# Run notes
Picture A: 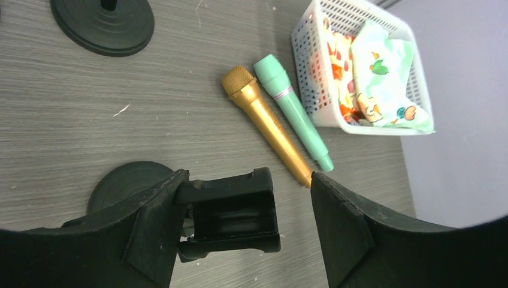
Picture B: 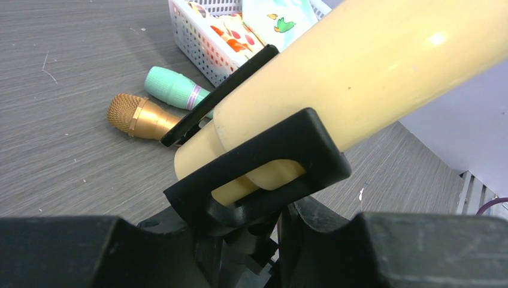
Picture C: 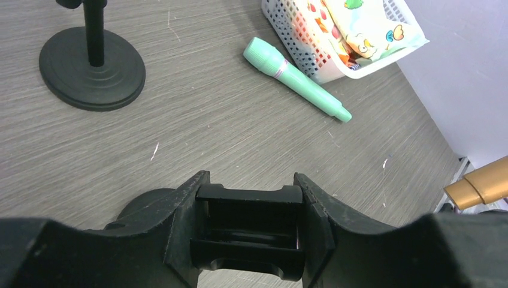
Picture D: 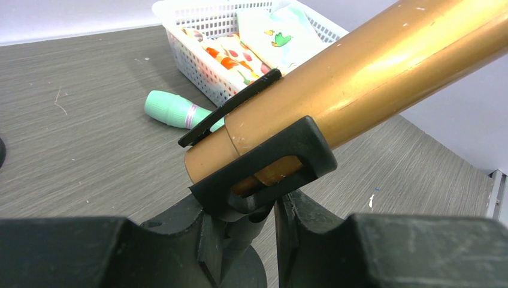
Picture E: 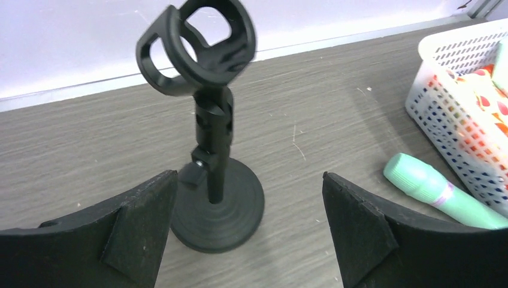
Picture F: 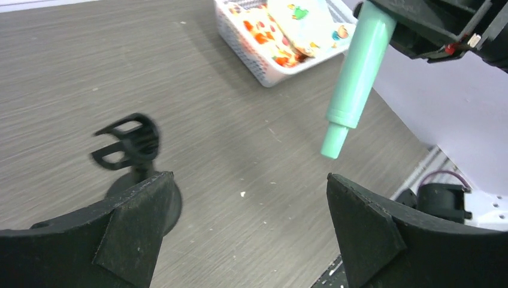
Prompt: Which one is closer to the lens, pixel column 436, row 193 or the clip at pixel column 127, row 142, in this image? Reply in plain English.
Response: Between pixel column 436, row 193 and the clip at pixel column 127, row 142, the one closer to the camera is the clip at pixel column 127, row 142.

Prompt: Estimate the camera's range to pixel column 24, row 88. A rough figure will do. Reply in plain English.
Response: Pixel column 24, row 88 sits 41 centimetres from the camera.

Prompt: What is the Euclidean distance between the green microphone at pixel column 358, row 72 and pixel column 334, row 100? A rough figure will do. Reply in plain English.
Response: The vector from the green microphone at pixel column 358, row 72 to pixel column 334, row 100 has a length of 3 centimetres.

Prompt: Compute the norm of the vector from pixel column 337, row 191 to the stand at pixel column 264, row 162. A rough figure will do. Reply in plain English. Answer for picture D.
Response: The segment joining pixel column 337, row 191 and the stand at pixel column 264, row 162 has a length of 33 centimetres.

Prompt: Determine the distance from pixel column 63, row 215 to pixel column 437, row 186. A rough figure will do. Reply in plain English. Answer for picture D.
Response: Pixel column 63, row 215 and pixel column 437, row 186 sit about 55 centimetres from each other.

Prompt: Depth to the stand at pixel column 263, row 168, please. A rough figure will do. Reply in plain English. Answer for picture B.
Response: Along the camera's viewing axis, the stand at pixel column 263, row 168 is 7 centimetres out.

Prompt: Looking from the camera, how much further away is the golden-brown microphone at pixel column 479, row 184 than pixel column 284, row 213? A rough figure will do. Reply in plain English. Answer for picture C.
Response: The range offset of the golden-brown microphone at pixel column 479, row 184 beyond pixel column 284, row 213 is 11 centimetres.

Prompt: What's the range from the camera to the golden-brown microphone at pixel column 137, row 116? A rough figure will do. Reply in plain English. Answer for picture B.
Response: The golden-brown microphone at pixel column 137, row 116 lies at roughly 28 centimetres from the camera.

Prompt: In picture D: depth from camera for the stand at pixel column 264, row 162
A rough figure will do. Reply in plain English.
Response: The camera depth at the stand at pixel column 264, row 162 is 8 centimetres.

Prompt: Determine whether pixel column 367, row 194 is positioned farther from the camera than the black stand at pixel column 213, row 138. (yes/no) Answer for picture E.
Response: No

